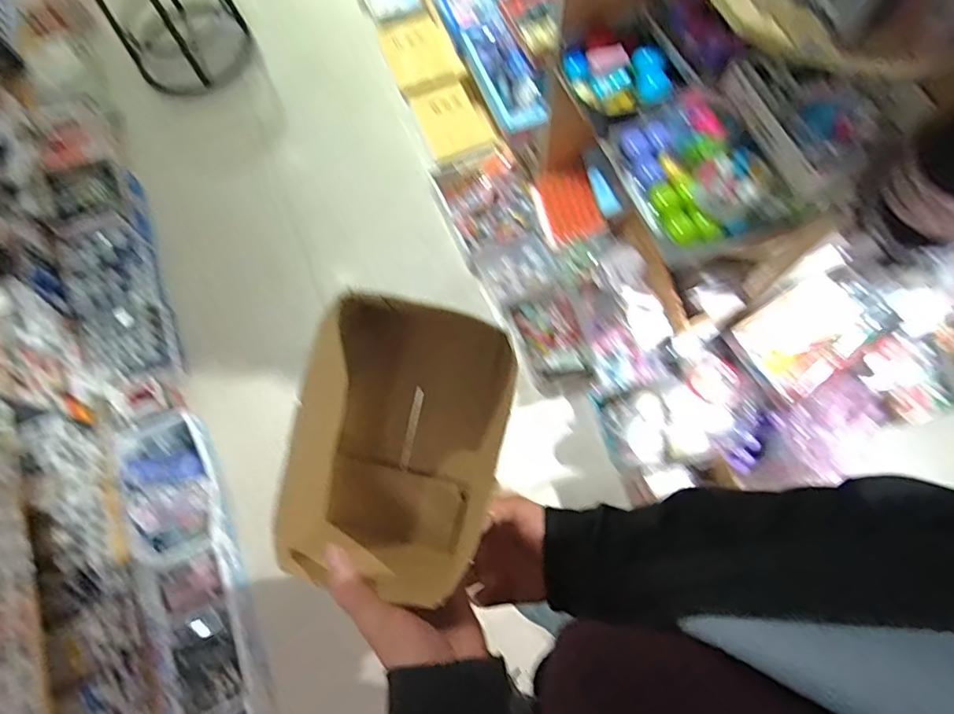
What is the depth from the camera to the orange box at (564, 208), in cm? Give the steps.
Edges: (551, 173), (580, 241)
Physical size across the line of sight ≈ 16.5 cm
Apparent size = sqrt((580 - 551)^2 + (241 - 173)^2) = 74 px
Focal length ≈ 550 px
Depth = focal length * physical size / apparent size = 550 * 16.5 / 74 = 122.6 cm
